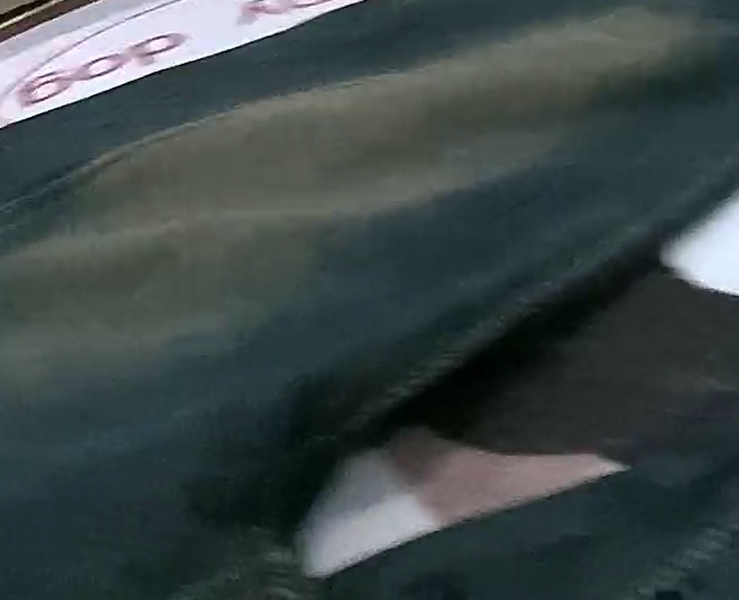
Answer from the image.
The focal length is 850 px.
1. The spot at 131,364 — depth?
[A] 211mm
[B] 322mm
[A] 211mm
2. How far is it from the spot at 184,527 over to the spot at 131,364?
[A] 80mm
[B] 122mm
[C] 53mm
[C] 53mm
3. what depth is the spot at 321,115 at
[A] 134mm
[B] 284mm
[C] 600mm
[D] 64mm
[B] 284mm
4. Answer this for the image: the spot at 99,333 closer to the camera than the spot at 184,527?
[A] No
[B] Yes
[A] No
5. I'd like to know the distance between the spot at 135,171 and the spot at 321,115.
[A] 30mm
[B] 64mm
[B] 64mm
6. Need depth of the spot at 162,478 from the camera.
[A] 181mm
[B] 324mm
[A] 181mm
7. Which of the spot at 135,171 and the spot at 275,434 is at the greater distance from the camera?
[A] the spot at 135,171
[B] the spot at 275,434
[A] the spot at 135,171
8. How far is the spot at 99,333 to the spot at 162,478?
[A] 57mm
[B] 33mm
[A] 57mm
